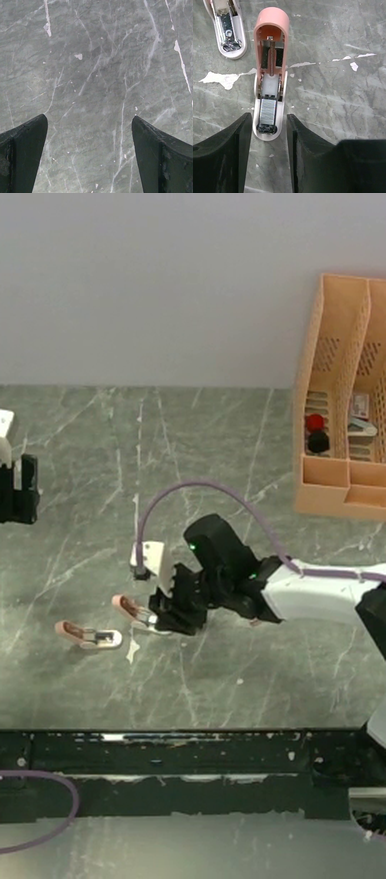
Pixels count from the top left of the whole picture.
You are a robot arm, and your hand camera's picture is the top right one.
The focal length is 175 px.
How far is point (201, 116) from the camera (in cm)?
17.5
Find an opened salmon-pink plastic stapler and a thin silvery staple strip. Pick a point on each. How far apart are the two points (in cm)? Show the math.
Opened salmon-pink plastic stapler: pixel (271, 24), depth ≈ 10.2 cm
Thin silvery staple strip: pixel (267, 110), depth ≈ 15.5 cm
Gap in the image plane ≈ 5.5 cm
Depth gap = 15.5 - 10.2 = 5.3 cm
Straight-line distance = sqrt(gap in the image plane^2 + depth gap^2) = sqrt(5.5^2 + 5.3^2) = 7.6 cm
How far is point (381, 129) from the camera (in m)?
0.17
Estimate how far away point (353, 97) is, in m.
0.17
